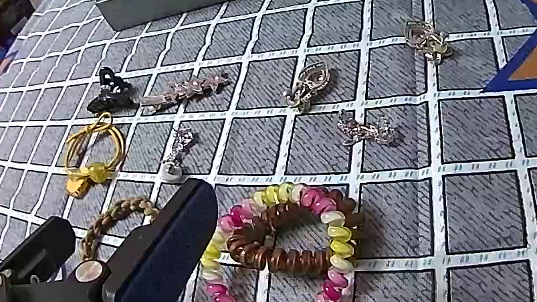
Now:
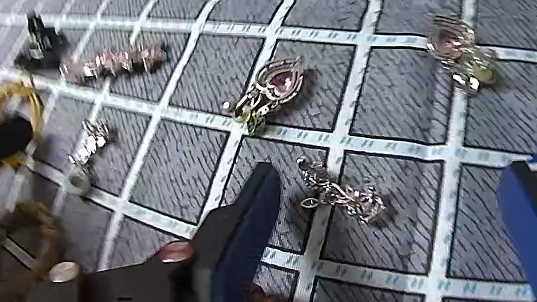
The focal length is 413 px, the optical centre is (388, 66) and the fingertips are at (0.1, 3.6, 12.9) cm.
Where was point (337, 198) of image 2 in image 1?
[365, 135]
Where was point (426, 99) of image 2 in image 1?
[410, 71]
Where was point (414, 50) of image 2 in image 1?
[398, 45]
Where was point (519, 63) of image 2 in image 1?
[466, 41]
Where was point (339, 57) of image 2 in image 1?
[350, 58]
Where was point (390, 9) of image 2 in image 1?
[377, 25]
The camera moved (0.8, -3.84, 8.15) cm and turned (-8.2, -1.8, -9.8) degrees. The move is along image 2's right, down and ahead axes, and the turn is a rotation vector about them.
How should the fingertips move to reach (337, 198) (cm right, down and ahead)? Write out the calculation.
In image 1: (365, 135)
Lens distortion: small
With the camera's turn undone = (365, 135) rotated by (8.2, 1.8, 9.8) degrees = (372, 72)
Disparity in y = 72 − 198 = -126 px
Pixels from centre = 72 − 66 = 6 px
Depth = (focal length × move down − pixels from centre × move ahead) / disparity = (413 × (-3.84) − 6 × 8.15) / (-126) = (-1585.92 − 48.9) / (-126) = -1634.82 / (-126) = 13.0 cm
Right of the camera ≈ -1.7 cm
Down from the camera ≈ 4.3 cm
From the fingertips = (right, down, depth) − fingertips = (-1.7, 4.3, 13.0) − (0.1, 3.6, 12.9) = (-1.8, 0.7, 0.1) cm
Between the fingers? yes
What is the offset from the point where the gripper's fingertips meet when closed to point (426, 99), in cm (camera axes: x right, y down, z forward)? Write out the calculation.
In image 1: (410, 71)
Lens distortion: small
With the camera's turn undone = (410, 71) rotated by (8.2, 1.8, 9.8) degrees = (427, 17)
Disparity in y = 17 − 99 = -82 px
Pixels from centre = 17 − 66 = -49 px
Depth = (focal length × move down − pixels from centre × move ahead) / disparity = (413 × (-3.84) − (-49) × 8.15) / (-82) = (-1585.92 − (-399.35)) / (-82) = -1186.57 / (-82) = 14.5 cm
Right of the camera = (x − centre x) × depth / focal length = (426 − 388) × 14.5 / 413 = 1.3 cm
Down from the camera = (y − centre y) × depth / focal length = (99 − 66) × 14.5 / 413 = 1.2 cm
From the fingertips = (right, down, depth) − fingertips = (1.3, 1.2, 14.5) − (0.1, 3.6, 12.9) = (1.2, -2.4, 1.6) cm
Between the fingers? no
